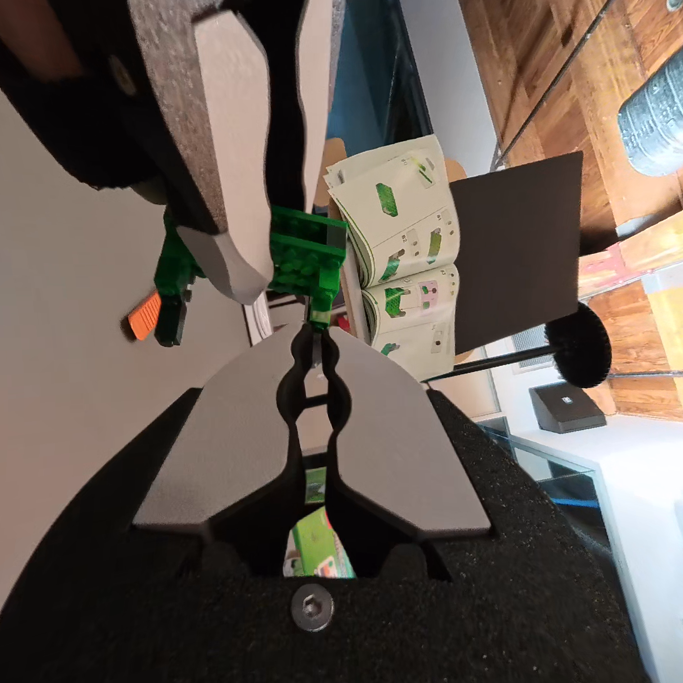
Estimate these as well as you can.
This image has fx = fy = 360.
- the spot at (228, 54) camera depth: 7.2 centimetres
- Distance (the spot at (554, 668), the spot at (482, 460)): 3.6 centimetres
- the spot at (382, 428) distance to camera: 8.3 centimetres
- estimated depth of the spot at (537, 21): 379.4 centimetres
- the spot at (537, 21) to the spot at (382, 428) dist: 517.9 centimetres
- Distance (the spot at (455, 208), the spot at (228, 54)): 57.6 centimetres
- the spot at (482, 460) depth (from camera): 7.7 centimetres
- greater camera distance (the spot at (554, 668), the spot at (455, 208)): the spot at (455, 208)
